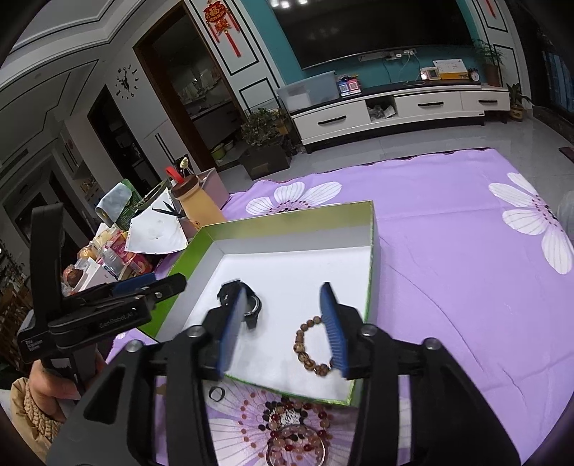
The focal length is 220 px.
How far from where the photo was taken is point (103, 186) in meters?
2.646

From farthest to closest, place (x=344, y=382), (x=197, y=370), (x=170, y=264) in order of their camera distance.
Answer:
(x=170, y=264) > (x=344, y=382) > (x=197, y=370)

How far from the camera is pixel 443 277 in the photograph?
0.198 metres

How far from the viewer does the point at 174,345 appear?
0.068 metres

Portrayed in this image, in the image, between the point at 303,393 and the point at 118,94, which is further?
the point at 118,94

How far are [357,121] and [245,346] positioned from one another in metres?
1.747

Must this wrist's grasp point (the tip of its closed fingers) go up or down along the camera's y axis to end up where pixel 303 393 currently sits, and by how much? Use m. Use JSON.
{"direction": "down", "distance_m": 0.119}

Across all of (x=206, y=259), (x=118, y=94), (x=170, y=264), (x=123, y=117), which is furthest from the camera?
(x=123, y=117)

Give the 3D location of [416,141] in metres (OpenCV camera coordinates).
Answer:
(0.982, -0.676, 1.318)

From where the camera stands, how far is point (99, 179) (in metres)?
2.574

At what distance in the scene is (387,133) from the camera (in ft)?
4.995

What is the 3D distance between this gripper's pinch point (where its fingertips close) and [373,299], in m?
0.096

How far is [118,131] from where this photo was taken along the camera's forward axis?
2.881 meters

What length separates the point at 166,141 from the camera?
2.389m

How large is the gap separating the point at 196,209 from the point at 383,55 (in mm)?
1970

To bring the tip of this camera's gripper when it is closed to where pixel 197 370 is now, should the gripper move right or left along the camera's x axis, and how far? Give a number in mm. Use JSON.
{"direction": "left", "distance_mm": 31}

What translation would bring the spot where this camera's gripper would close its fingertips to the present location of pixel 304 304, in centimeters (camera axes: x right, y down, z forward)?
(2.4, 4.9, 12.7)

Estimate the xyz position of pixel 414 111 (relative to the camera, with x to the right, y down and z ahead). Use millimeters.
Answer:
(1016, -943, 1300)

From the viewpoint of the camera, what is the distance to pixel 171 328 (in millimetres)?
279

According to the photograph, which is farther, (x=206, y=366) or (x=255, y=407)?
(x=255, y=407)

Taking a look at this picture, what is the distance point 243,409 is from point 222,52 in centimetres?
239.6

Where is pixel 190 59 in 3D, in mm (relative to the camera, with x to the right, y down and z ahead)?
(-1741, -3243, 2881)

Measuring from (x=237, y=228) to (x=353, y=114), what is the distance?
159.0cm

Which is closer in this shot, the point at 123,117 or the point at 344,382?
the point at 344,382

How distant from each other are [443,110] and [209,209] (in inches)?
72.61

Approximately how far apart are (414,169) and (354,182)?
0.416 feet

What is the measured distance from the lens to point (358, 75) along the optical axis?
1481 mm
